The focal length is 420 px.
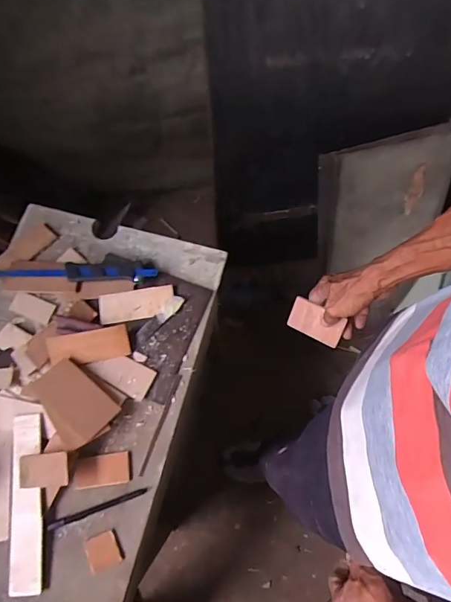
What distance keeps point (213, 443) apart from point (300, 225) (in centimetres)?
60.3

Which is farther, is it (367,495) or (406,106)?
(406,106)

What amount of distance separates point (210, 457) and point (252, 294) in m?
0.439

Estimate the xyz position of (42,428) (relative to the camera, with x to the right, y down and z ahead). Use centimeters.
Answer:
(-24.7, 17.3, 56.2)

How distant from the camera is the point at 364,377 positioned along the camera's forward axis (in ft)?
1.364

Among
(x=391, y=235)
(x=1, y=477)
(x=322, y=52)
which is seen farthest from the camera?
(x=391, y=235)

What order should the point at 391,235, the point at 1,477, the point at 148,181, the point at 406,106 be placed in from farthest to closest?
1. the point at 148,181
2. the point at 391,235
3. the point at 406,106
4. the point at 1,477

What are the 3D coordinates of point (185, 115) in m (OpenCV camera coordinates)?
(-0.098, -0.451, 1.015)

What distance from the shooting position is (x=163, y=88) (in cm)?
92.5

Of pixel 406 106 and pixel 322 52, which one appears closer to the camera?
pixel 322 52

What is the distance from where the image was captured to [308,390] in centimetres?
112.4

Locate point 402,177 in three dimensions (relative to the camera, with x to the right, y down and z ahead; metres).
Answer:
(0.357, -0.249, 0.843)

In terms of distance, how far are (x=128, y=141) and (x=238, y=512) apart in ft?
3.252

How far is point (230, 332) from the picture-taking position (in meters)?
1.127

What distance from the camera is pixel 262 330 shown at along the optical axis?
113.6cm

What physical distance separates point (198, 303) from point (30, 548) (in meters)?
0.384

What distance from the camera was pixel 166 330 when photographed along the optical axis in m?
0.620

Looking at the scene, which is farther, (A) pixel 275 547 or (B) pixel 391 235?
(A) pixel 275 547

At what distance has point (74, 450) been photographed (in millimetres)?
541

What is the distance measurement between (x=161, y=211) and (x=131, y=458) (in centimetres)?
87.2

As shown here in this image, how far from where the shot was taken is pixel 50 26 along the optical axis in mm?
759

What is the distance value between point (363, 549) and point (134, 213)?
1.081 metres

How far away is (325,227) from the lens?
88.6 cm
